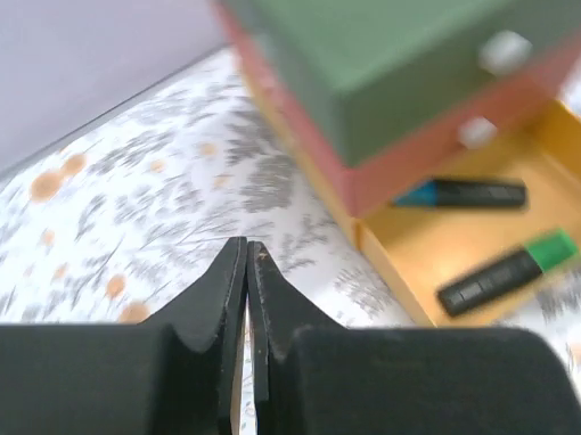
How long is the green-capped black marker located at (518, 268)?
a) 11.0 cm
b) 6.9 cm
a) 11.0 cm
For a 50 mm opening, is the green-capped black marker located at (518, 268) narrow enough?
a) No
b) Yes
b) Yes
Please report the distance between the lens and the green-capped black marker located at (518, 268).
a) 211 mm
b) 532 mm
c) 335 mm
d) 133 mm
c) 335 mm
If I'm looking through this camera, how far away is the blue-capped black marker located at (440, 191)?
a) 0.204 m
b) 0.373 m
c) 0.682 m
b) 0.373 m
